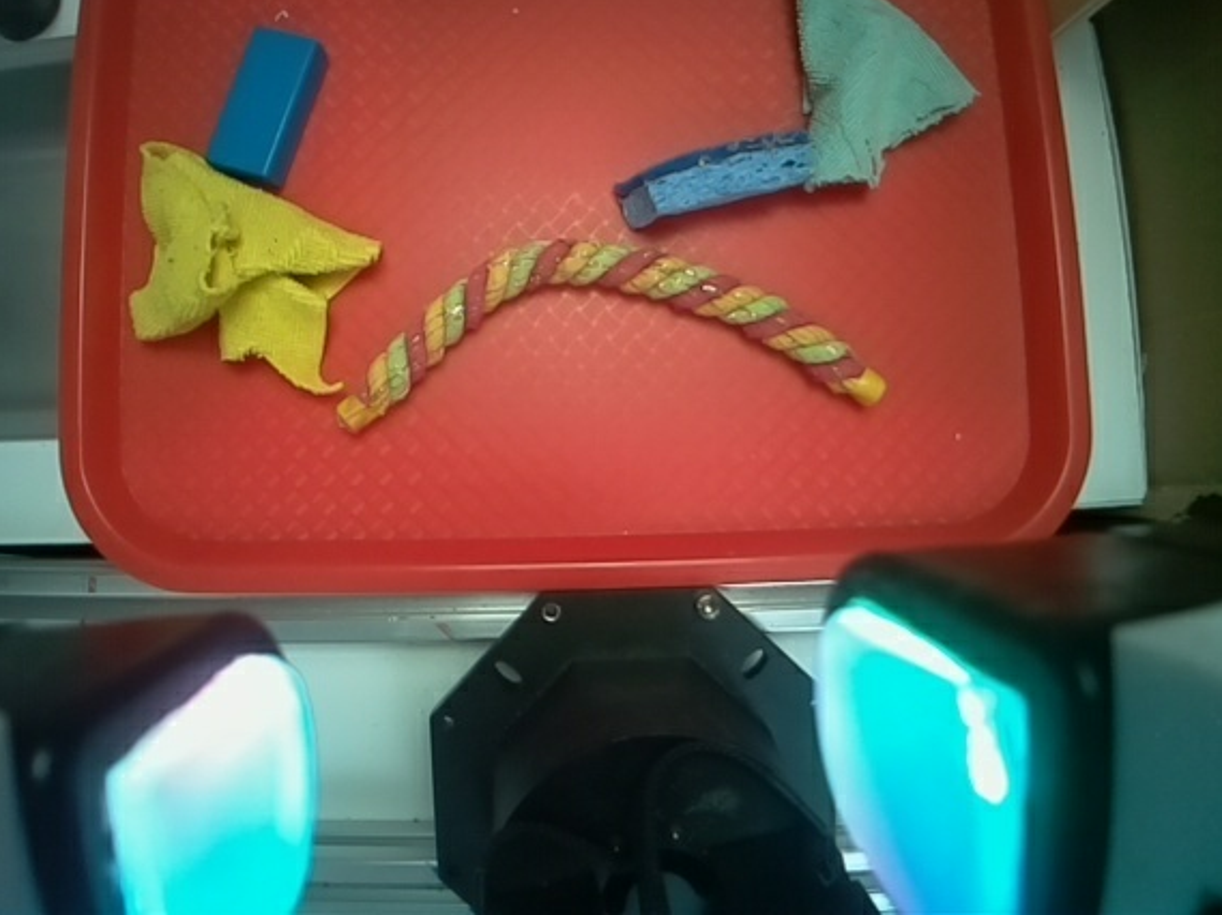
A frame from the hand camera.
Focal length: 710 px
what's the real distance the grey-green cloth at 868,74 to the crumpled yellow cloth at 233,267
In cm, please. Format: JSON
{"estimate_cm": 25.4}
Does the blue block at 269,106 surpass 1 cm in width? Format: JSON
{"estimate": true}
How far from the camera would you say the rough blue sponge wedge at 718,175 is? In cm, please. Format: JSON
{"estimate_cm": 26.1}
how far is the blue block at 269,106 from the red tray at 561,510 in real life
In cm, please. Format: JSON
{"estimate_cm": 19.6}
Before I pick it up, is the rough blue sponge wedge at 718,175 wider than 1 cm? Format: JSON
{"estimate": true}
